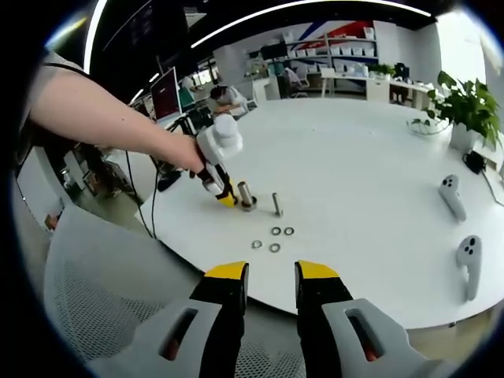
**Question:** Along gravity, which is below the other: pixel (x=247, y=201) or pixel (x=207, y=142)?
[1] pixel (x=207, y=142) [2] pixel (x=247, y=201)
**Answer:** [2]

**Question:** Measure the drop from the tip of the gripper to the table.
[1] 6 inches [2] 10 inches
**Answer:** [1]

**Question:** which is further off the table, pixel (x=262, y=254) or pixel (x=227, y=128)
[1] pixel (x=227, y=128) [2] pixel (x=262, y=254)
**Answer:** [1]

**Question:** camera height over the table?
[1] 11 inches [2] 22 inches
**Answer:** [1]

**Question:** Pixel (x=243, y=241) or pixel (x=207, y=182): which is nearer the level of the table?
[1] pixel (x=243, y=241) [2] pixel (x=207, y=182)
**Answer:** [1]

